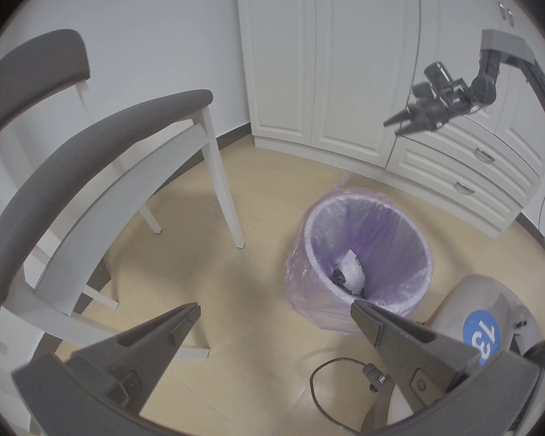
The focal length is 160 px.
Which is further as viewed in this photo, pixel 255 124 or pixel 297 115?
pixel 255 124

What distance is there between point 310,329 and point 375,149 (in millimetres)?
756

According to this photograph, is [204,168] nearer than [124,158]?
No

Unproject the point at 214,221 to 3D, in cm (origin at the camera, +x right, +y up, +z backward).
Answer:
(-22.1, -1.2, -60.7)

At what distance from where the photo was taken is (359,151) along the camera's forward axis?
27.36 inches

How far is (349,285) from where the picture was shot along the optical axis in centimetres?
34.5

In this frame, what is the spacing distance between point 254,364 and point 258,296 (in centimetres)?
17.0

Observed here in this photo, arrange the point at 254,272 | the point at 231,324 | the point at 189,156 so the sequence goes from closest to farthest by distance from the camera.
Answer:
the point at 189,156, the point at 231,324, the point at 254,272

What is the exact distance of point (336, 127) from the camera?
2.273ft

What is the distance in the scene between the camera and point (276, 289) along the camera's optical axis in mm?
425

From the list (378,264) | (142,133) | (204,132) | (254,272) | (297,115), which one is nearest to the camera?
(142,133)

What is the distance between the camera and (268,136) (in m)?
0.930

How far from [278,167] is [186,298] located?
0.716 meters

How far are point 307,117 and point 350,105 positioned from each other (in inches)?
8.58

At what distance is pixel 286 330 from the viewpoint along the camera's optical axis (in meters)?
0.350

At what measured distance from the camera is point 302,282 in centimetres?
22.1

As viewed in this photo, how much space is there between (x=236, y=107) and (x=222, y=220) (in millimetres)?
870

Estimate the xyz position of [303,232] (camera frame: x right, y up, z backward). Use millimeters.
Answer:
(49, -24, -262)

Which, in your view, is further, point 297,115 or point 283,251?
point 297,115

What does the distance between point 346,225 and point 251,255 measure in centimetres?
29.4

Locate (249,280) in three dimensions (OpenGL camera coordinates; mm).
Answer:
(-64, -176, -444)

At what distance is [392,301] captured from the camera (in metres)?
0.183

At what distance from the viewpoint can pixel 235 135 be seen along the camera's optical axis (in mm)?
1106
